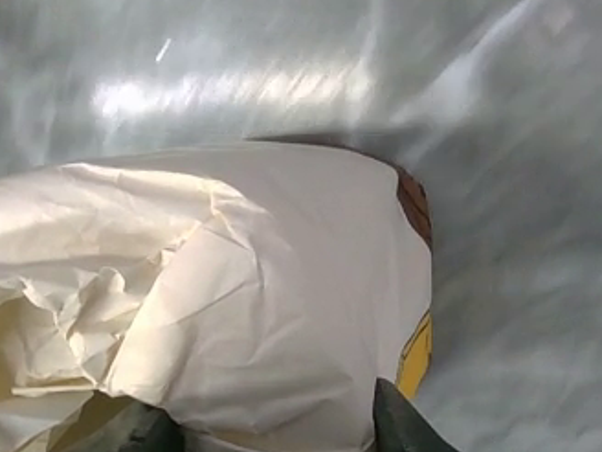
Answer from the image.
I need to know which of the surface at [2, 149] and the surface at [177, 408] is farther from the camera. Answer in a sentence.
Answer:
Between the surface at [177, 408] and the surface at [2, 149], the one that lies farther from the camera is the surface at [2, 149].
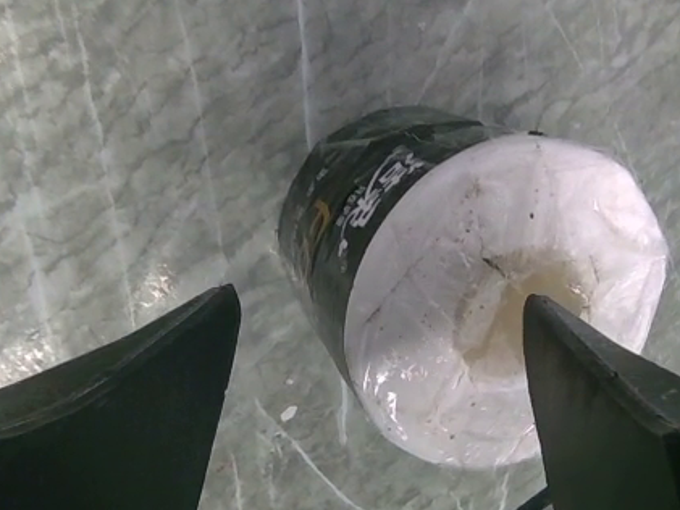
I need to know which of the surface at [167, 275] and the surface at [664, 191] is farther from the camera. Answer in a sentence.
Answer:
Between the surface at [664, 191] and the surface at [167, 275], the one that lies farther from the camera is the surface at [664, 191].
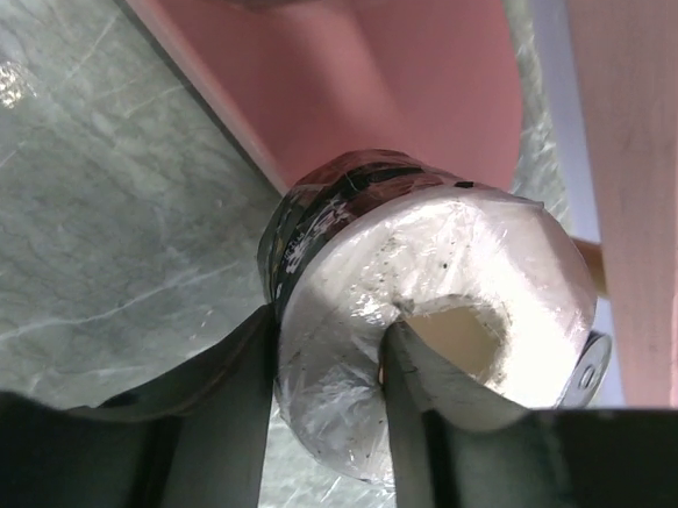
I need to know which of the surface at [182, 79] and the surface at [637, 41] is farther from the camera. Answer in a sentence.
Answer:
Between the surface at [637, 41] and the surface at [182, 79], the one that lies farther from the camera is the surface at [182, 79].
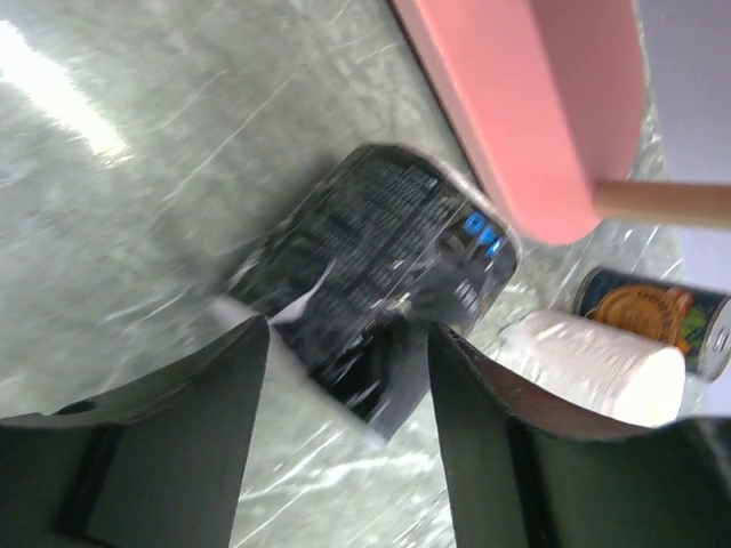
I need to know which of the surface at [471, 433] and the surface at [511, 305] is farther from the camera. Answer in a sentence.
Answer:
Between the surface at [511, 305] and the surface at [471, 433], the one that lies farther from the camera is the surface at [511, 305].
